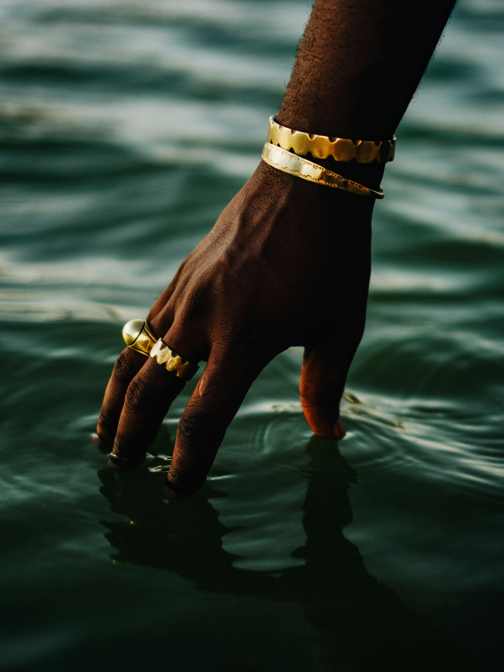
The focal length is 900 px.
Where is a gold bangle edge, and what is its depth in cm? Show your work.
Location: (322, 170)
Edges: (263, 152), (382, 197)
Apparent span = √((382 - 263)² + (197 - 152)²) = 127 px
Physical span ≈ 6.6 cm
Depth = focal length × physical span / apparent span = 900 × 6.6 / 127 = 46.8 cm
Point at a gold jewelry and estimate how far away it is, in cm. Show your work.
Location: (330, 146)
Edges: (267, 135), (392, 155)
Apparent span = √((392 - 267)² + (155 - 135)²) = 127 px
Physical span ≈ 6.4 cm
Depth = focal length × physical span / apparent span = 900 × 6.4 / 127 = 45.4 cm
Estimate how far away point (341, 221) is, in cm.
46.5
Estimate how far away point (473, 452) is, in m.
0.574
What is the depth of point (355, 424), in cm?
60.5
